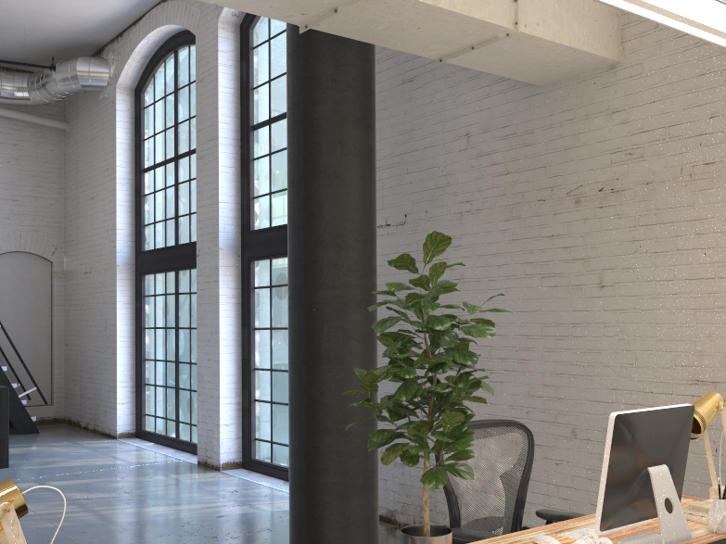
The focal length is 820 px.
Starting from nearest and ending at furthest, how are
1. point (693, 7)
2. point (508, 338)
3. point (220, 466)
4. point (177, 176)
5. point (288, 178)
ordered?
point (693, 7)
point (288, 178)
point (508, 338)
point (220, 466)
point (177, 176)

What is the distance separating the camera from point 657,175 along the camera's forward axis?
446cm

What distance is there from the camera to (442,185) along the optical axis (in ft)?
19.3

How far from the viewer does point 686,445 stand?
3.02m

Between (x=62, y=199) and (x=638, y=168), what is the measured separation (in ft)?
34.5

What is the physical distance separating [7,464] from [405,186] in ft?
18.4

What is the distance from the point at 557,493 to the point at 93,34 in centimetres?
912

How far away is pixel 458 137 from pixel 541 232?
3.42ft

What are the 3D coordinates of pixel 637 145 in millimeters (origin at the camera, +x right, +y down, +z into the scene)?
(1525, -699, 4573)

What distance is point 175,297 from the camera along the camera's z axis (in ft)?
33.6

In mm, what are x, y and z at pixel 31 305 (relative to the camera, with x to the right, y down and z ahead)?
(-5076, 517, 12701)

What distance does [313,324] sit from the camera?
15.2ft

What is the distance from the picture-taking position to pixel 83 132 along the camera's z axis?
484 inches

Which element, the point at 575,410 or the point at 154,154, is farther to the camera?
the point at 154,154

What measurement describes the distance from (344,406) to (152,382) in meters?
6.83

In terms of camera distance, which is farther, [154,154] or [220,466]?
[154,154]

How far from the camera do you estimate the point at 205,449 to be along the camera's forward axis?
8.82m

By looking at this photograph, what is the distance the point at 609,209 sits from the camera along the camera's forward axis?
4.71m

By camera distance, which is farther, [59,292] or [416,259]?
[59,292]

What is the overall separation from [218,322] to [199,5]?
3.50m

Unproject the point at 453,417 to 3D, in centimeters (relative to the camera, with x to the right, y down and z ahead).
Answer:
(27, 43, 238)

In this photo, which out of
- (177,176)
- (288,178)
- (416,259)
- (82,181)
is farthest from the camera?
(82,181)

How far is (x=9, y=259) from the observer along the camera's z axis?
12558 mm
